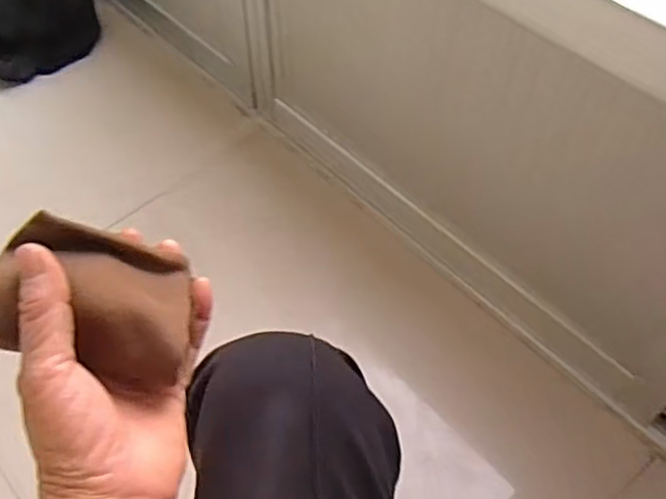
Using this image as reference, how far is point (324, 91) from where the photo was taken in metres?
1.094

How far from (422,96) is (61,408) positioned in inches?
28.63

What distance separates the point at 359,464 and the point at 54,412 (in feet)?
0.662

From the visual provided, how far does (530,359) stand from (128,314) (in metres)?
0.786

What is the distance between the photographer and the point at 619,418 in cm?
95.1

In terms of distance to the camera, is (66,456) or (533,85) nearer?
(66,456)

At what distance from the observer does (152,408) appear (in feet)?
1.130

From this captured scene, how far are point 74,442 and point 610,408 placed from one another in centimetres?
82.5

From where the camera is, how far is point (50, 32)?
1.356 metres

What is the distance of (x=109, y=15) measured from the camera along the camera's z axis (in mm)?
1412

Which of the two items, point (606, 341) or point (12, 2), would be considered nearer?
point (606, 341)

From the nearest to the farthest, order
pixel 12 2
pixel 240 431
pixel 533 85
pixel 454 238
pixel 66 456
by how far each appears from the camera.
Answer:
pixel 66 456 < pixel 240 431 < pixel 533 85 < pixel 454 238 < pixel 12 2

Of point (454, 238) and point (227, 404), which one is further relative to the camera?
point (454, 238)

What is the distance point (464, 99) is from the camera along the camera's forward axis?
87.9 cm

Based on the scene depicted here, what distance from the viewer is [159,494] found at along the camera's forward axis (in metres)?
0.314

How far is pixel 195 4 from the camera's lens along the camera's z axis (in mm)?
1260

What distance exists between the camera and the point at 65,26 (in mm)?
1361

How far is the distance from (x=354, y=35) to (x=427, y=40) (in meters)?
0.133

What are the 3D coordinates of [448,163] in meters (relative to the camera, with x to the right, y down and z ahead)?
(0.151, -0.113, 0.966)

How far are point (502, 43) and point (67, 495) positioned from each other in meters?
0.649

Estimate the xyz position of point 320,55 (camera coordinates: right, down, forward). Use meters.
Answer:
(-0.021, -0.281, 1.049)

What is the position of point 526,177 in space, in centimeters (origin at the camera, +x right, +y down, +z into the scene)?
(23.0, -8.5, 88.4)

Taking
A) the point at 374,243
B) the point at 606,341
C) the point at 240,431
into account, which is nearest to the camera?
the point at 240,431
